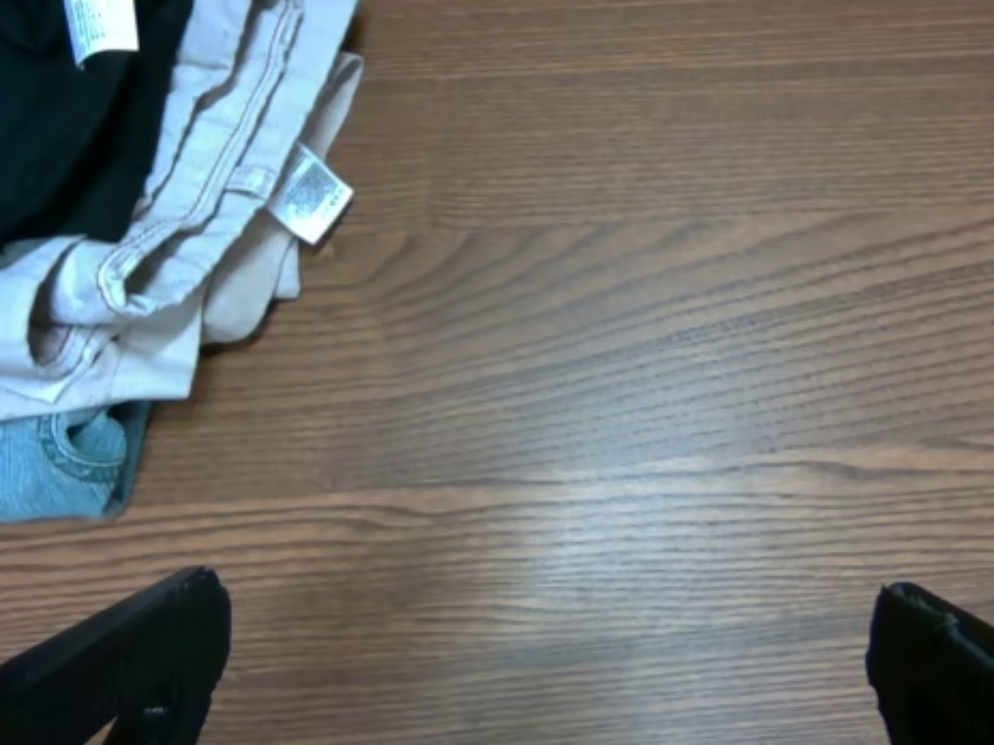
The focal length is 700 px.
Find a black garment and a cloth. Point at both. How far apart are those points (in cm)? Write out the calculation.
Black garment: pixel (11, 133), depth ~ 24.0 cm
Cloth: pixel (26, 467), depth ~ 25.9 cm
Offset across the image ~ 12.0 cm
Depth offset = 25.9 - 24.0 = 1.9 cm
Straight-line distance = sqrt(offset across the image**2 + depth offset**2) = sqrt(12.0**2 + 1.9**2) = 12.1 cm
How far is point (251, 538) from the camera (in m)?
0.297
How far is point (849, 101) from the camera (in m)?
0.378
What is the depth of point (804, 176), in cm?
36.3
